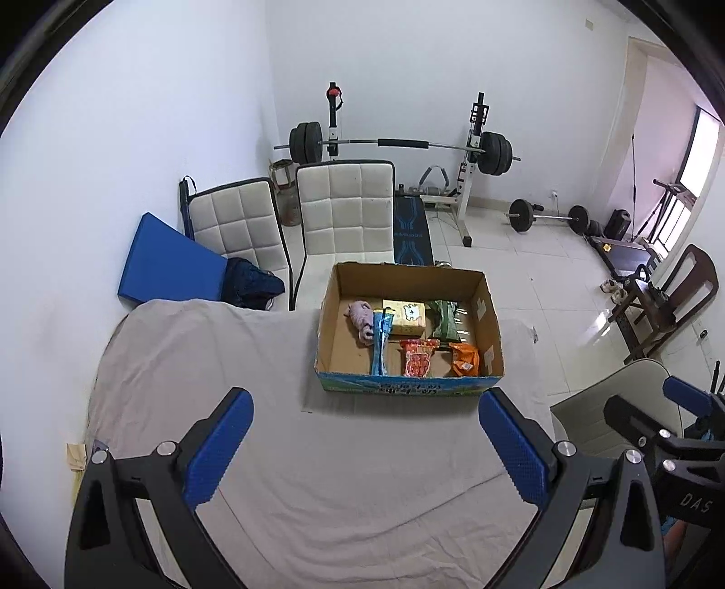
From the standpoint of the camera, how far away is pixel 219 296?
39.11 inches

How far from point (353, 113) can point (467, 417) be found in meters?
2.073

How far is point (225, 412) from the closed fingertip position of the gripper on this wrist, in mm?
66

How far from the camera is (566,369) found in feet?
4.232

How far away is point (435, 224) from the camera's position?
82.52 inches

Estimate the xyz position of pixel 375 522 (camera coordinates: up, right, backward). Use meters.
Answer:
(-0.366, 0.019, -0.373)

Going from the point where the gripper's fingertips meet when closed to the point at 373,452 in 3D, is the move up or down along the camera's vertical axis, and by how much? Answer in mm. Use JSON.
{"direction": "down", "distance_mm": 227}

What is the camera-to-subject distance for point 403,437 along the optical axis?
475 mm

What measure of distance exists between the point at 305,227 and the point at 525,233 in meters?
1.947

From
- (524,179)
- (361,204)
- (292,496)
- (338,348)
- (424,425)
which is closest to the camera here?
(292,496)

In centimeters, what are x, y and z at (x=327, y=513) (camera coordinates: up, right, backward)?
(-35.4, -6.4, -38.4)

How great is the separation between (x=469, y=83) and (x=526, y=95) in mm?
500

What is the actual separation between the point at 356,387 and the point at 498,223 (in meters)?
2.233

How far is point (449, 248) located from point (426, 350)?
1.542 meters

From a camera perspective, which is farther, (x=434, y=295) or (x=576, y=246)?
(x=576, y=246)

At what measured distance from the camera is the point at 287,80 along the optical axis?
146.4 cm

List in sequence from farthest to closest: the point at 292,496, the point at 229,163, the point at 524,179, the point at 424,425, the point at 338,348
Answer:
the point at 524,179, the point at 229,163, the point at 338,348, the point at 424,425, the point at 292,496

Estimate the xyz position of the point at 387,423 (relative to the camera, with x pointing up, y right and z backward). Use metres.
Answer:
(-0.216, 0.043, -0.493)

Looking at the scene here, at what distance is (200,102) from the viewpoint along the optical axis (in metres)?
0.816

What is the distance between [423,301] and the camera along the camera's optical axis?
26.12 inches

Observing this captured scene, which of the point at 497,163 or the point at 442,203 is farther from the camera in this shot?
the point at 442,203

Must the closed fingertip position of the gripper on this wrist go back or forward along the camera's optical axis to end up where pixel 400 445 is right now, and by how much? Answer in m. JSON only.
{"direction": "forward", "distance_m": 0.336}

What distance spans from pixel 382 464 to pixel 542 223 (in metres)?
2.706

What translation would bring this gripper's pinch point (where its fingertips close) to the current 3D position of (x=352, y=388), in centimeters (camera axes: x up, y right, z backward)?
(-11.1, -2.2, -36.7)

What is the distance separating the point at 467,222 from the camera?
7.015 ft

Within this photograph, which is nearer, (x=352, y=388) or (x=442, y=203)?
(x=352, y=388)

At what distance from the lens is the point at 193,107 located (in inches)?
30.80
